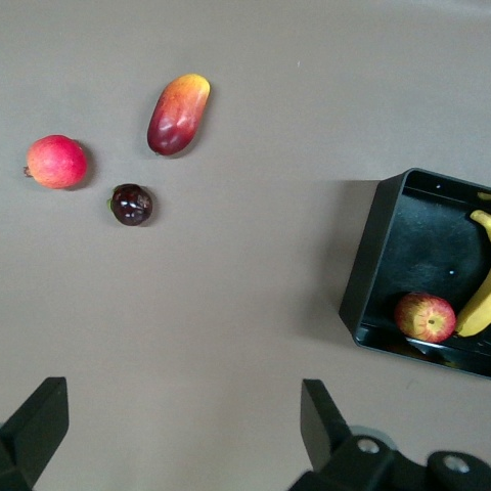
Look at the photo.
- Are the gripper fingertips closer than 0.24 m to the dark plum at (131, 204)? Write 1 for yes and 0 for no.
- 0
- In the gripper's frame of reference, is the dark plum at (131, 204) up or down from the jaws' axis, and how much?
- up: 0.092 m
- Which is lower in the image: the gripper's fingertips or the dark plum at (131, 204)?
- the gripper's fingertips
